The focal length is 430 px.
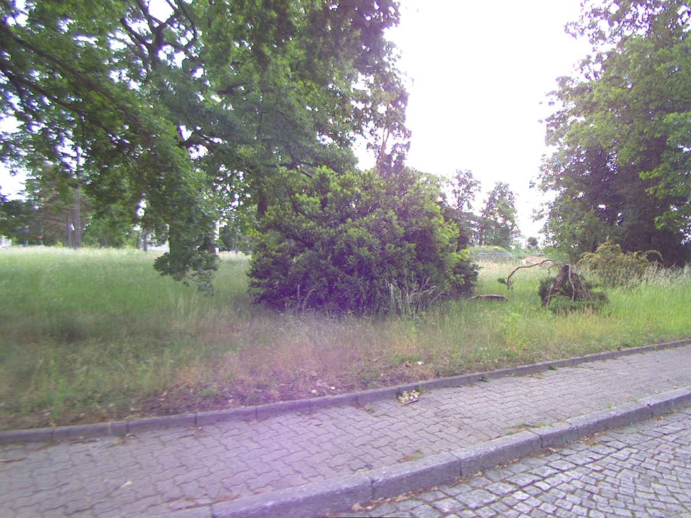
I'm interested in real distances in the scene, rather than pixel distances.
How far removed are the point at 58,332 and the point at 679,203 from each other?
23.1 metres

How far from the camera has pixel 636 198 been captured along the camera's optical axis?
25207 millimetres

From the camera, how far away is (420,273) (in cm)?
1052

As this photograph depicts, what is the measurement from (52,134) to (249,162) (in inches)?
198

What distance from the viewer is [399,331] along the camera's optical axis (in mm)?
6700

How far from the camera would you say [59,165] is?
8.68 m

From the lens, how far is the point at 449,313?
8890 mm

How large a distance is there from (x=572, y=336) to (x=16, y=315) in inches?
345

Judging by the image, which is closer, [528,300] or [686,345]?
[686,345]

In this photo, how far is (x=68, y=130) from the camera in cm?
811

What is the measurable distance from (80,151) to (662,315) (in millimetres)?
12118

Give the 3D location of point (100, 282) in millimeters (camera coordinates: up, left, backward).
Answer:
(-625, 6746, -12132)

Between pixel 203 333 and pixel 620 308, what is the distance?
27.4 feet

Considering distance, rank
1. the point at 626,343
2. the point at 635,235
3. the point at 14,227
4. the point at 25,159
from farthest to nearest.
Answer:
the point at 635,235
the point at 25,159
the point at 14,227
the point at 626,343

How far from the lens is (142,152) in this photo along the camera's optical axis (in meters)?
7.04

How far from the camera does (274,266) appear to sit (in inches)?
433

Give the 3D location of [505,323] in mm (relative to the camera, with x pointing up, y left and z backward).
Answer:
(-962, -2464, -6393)

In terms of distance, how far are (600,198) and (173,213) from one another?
30.2m

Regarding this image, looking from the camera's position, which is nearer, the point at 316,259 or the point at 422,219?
the point at 316,259

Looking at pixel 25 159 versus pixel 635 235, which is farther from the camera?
pixel 635 235

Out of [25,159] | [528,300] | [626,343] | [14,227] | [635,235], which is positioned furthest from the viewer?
[635,235]

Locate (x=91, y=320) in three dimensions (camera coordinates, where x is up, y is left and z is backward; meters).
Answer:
(-1.02, 4.33, -7.51)

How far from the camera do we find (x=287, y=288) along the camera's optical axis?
11031 mm
